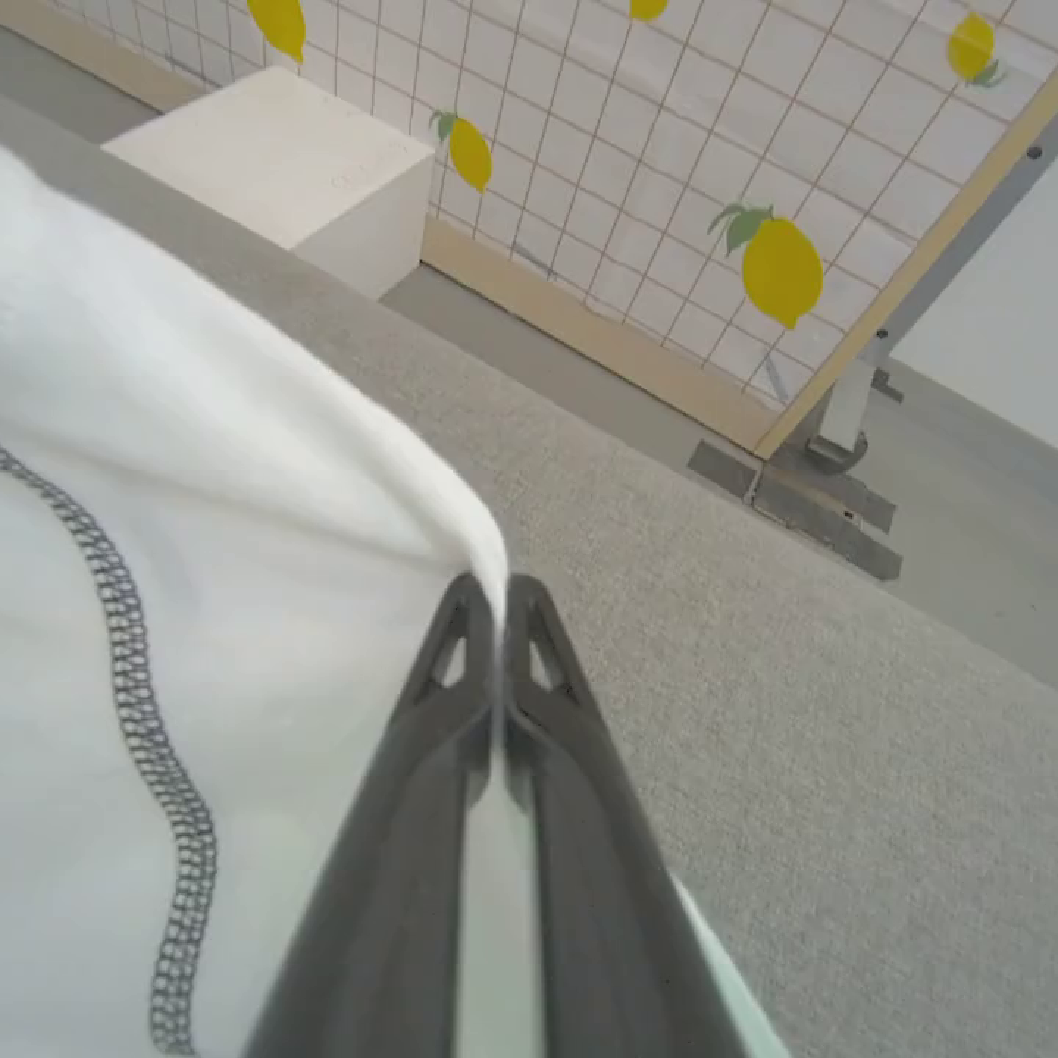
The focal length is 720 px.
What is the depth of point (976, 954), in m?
0.202
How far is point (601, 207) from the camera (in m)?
0.704
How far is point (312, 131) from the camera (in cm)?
73.9
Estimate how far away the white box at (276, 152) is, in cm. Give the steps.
Real span: about 27.1 cm
Opposite edges: (188, 103), (422, 235)
Span in the image = sqrt((422 - 188)^2 + (235 - 103)^2) = 269 px
Depth = focal length * real span / span in the image = 720 * 27.1 / 269 = 72.5 cm
